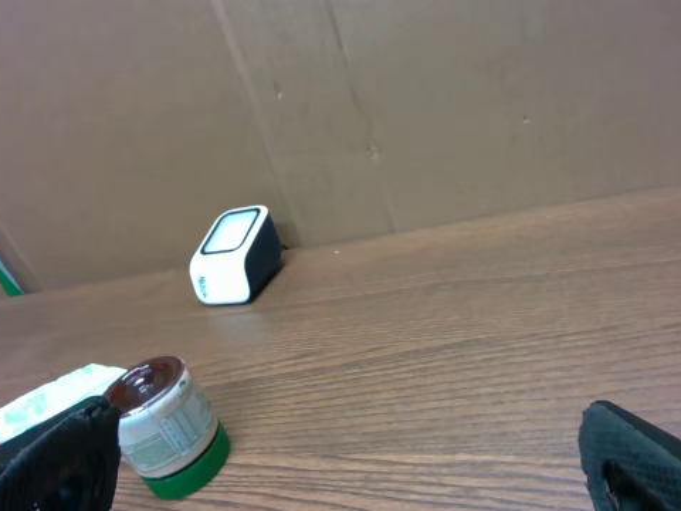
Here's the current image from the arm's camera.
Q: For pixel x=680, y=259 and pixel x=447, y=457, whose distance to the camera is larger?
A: pixel x=680, y=259
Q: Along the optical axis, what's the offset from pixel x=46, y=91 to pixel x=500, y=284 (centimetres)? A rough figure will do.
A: -27
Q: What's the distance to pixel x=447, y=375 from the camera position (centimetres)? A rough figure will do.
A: 36
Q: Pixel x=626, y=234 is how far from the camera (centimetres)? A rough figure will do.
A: 46
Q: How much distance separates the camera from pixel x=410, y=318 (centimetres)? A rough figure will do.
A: 45
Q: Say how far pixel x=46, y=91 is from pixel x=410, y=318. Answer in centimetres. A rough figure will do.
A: 67
